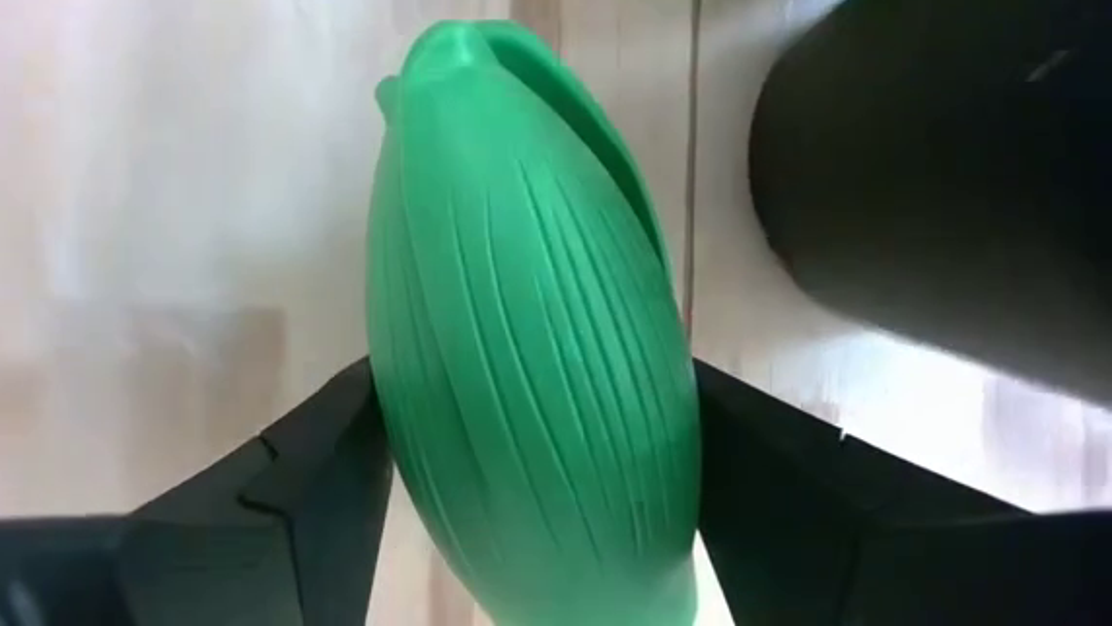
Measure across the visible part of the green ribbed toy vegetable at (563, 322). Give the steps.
Actual size ≈ 4.1 cm
Edge pixels: (366, 322), (681, 322)
Size in pixels = 681 - 366 = 315 px
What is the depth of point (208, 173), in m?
0.126
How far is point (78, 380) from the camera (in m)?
0.121
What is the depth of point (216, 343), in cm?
12.6
